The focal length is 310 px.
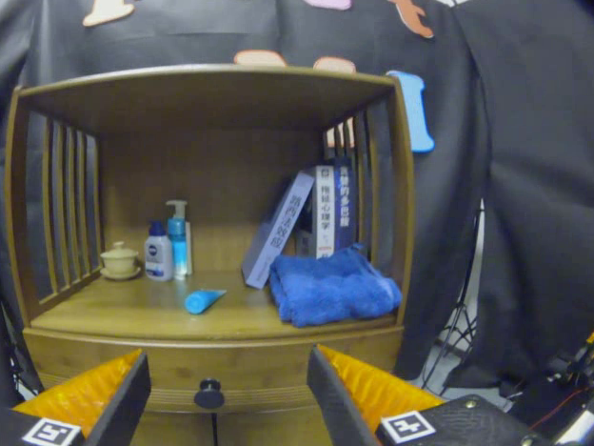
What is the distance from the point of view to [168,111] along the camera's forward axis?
484mm

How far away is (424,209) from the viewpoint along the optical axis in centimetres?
90.3

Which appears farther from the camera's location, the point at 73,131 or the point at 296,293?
the point at 73,131

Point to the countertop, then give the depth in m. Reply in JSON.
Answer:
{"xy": [146, 315], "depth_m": 0.386}

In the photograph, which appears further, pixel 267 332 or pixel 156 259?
pixel 156 259

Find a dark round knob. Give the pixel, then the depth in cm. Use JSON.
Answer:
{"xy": [209, 395], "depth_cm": 31.3}

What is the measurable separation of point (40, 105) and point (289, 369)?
1.853 feet

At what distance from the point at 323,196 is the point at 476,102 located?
0.912 metres

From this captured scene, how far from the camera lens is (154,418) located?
32.5cm

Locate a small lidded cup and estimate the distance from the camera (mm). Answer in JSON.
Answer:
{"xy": [119, 259], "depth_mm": 535}

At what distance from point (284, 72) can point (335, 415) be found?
40.1 centimetres

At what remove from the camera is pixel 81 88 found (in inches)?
11.90

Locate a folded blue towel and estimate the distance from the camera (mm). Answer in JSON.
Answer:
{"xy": [333, 288], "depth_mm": 398}

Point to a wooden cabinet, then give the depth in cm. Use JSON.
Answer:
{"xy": [213, 339], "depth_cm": 35.0}

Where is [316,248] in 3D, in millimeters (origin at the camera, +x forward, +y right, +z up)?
(568, 37, -52)

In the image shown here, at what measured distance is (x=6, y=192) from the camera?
10.55 inches

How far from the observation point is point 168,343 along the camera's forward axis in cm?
32.8

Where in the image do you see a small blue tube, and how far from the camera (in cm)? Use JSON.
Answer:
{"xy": [203, 300], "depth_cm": 42.1}

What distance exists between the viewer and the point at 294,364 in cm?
36.4

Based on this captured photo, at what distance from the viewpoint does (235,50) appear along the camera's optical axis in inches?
27.58

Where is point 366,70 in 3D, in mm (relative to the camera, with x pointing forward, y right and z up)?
(805, 227, 507)

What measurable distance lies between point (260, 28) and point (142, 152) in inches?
20.69

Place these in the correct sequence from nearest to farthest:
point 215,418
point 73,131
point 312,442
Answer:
point 215,418 → point 312,442 → point 73,131
